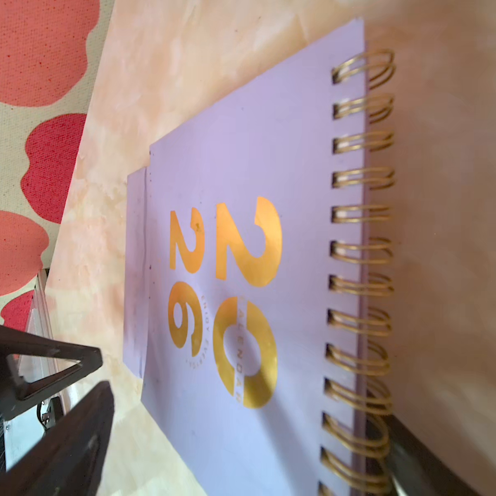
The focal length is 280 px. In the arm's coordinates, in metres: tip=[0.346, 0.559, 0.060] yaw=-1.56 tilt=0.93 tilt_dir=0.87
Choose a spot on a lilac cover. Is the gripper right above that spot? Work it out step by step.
Lilac cover: pixel (254, 149)
Spot straight below the gripper: (246, 389)
Error right in the image ≈ 0.008 m
Error up in the image ≈ 0.081 m
Image right, in the arm's axes = (cos(yaw), sin(yaw)) = (cos(-1.56), sin(-1.56)) = (0.011, -1.000)
Image up, in the arm's axes = (-sin(yaw), cos(yaw)) = (1.000, 0.011)
Move = error right · image right + error up · image up = 0.008 · (0.011, -1.000) + 0.081 · (1.000, 0.011) = (0.081, -0.007) m
Target = tip + move = (0.346, 0.559) + (0.081, -0.007) = (0.427, 0.552) m
Length of the move = √(0.081² + (-0.007)²) = 0.081 m
Lined up (within 0.02 m)? 0.081 ≥ 0.02, so no
